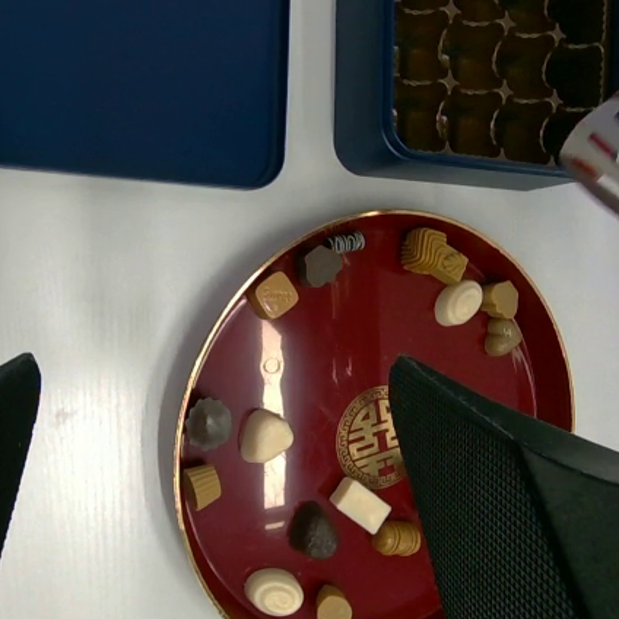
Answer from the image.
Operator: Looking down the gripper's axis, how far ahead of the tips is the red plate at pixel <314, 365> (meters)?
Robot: 0.12 m
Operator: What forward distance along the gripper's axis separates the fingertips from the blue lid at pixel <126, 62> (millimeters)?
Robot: 237 mm
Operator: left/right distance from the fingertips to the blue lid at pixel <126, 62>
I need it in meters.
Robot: left 0.05 m
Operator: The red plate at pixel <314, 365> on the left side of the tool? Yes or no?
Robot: no
